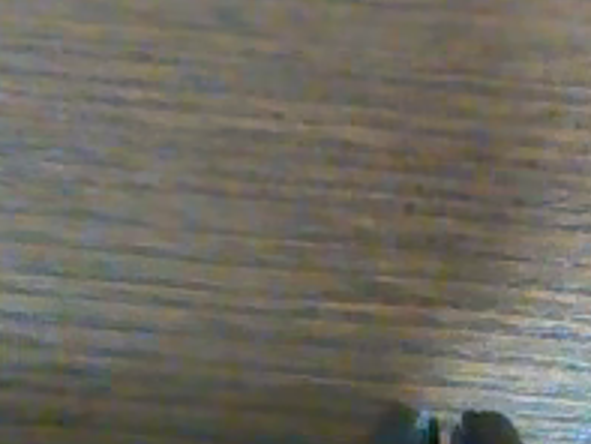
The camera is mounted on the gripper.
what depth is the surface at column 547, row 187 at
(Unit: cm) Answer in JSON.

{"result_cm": 11.6}

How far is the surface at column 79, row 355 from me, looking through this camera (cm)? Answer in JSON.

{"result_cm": 12.6}

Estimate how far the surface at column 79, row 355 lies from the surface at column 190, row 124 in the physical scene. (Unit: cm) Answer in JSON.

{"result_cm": 3.1}

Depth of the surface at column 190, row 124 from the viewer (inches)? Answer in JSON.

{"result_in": 4.8}

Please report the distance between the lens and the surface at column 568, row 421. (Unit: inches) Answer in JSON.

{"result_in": 4.7}

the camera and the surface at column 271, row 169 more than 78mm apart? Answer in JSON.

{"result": true}

